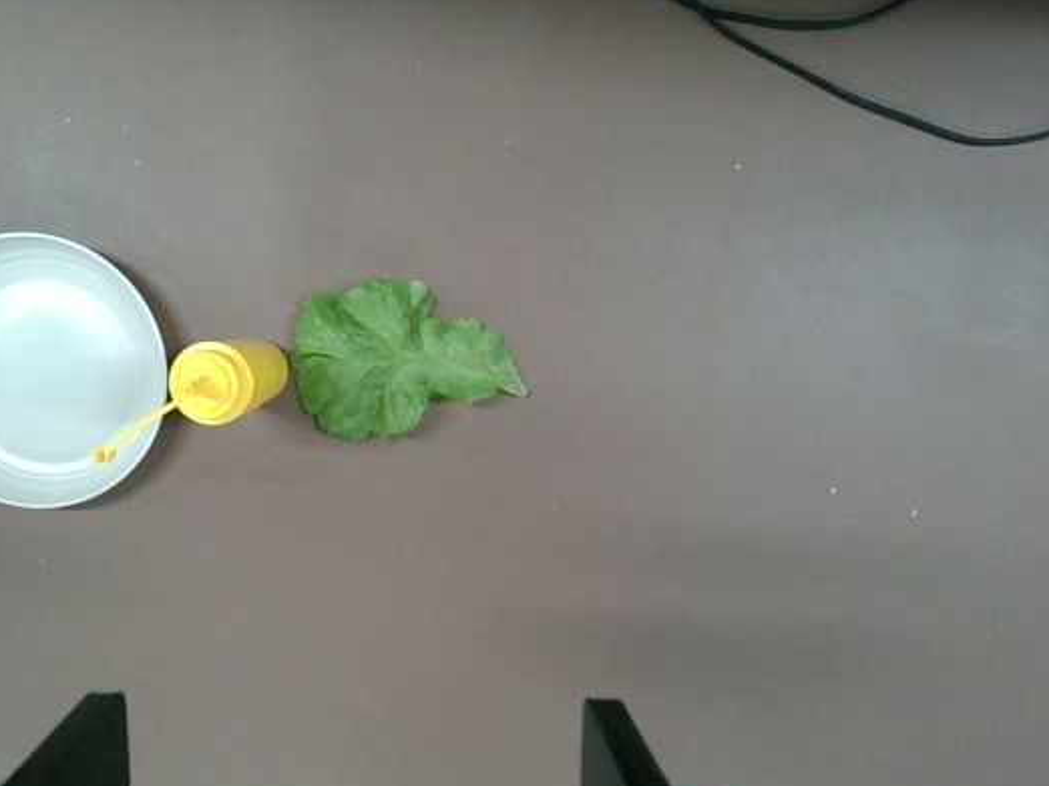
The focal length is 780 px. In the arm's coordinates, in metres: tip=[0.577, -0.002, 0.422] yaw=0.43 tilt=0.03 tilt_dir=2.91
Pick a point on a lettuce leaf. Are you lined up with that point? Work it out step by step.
Lettuce leaf: at (374, 358)
Going straight down, the gripper lands at: (406, 458)
Gap right in the picture ≈ -0.022 m
Gap up in the picture ≈ 0.074 m
Picture right, in the arm's axes = (cos(yaw), sin(yaw)) = (cos(0.43), sin(0.43)) = (0.909, 0.417)
Picture up, in the arm's axes = (-sin(yaw), cos(yaw)) = (-0.417, 0.909)
Move = gap right × picture right + gap up × picture up = -0.022 × (0.909, 0.417) + 0.074 × (-0.417, 0.909) = (-0.051, 0.058) m
New position = tip + move = (0.577, -0.002) + (-0.051, 0.058) = (0.526, 0.056) m
Length of the move = √((-0.051)² + 0.058²) = 0.077 m
Lined up (within 0.02 m)? 0.077 ≥ 0.02, so no
